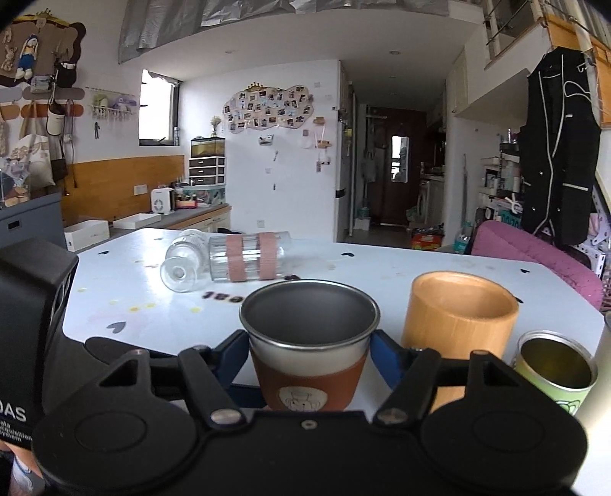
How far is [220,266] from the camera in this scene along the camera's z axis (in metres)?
0.423

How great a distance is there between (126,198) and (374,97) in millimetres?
3259

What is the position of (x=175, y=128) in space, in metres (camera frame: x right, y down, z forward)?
(-1.505, -1.507, 2.607)

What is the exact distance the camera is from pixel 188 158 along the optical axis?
8.958 ft

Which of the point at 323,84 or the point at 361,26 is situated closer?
the point at 361,26

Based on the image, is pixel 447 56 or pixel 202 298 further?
pixel 447 56

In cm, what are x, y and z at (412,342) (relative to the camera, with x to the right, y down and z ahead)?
(5.9, 4.6, 15.5)

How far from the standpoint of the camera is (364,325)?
15.1 cm

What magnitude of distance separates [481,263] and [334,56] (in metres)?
2.337

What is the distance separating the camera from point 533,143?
729 millimetres

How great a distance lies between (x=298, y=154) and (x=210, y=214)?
0.966 meters

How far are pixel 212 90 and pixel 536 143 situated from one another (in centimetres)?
288.1

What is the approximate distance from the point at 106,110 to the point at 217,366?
2.544m

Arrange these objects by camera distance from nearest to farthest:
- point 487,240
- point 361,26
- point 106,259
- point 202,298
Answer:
point 202,298
point 106,259
point 487,240
point 361,26

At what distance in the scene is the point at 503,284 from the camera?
0.454m

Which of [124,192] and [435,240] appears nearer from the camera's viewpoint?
[124,192]

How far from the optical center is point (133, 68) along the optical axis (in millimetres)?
1699

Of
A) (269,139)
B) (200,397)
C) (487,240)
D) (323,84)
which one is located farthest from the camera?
(269,139)

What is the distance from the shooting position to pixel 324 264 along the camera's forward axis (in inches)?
21.38

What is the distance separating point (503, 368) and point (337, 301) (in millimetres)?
111

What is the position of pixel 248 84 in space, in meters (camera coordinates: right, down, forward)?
(-0.623, -1.781, 2.349)

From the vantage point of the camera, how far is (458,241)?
200.1 centimetres

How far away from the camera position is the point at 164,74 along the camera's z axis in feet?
6.882
